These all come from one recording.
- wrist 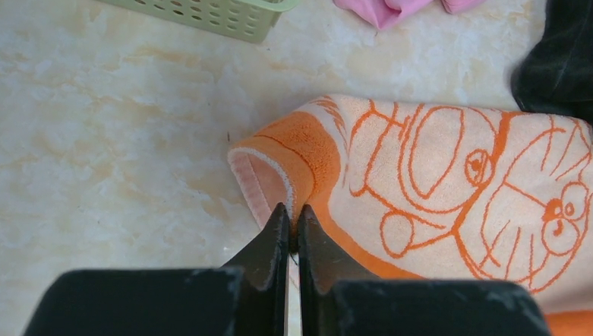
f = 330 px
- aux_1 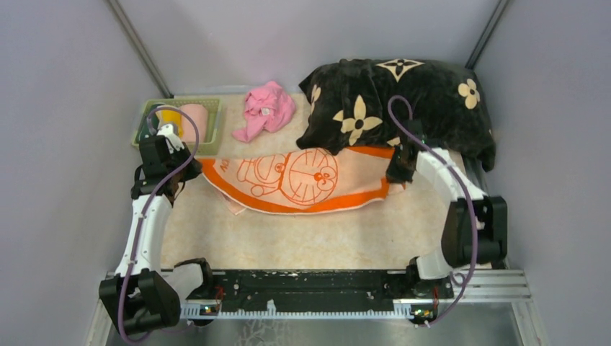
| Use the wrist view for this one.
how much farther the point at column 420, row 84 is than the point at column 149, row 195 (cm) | 7 |
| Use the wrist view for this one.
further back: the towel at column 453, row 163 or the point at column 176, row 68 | towel at column 453, row 163 |
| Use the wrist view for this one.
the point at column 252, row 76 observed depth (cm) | 30 |
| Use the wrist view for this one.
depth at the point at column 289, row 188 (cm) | 15 |
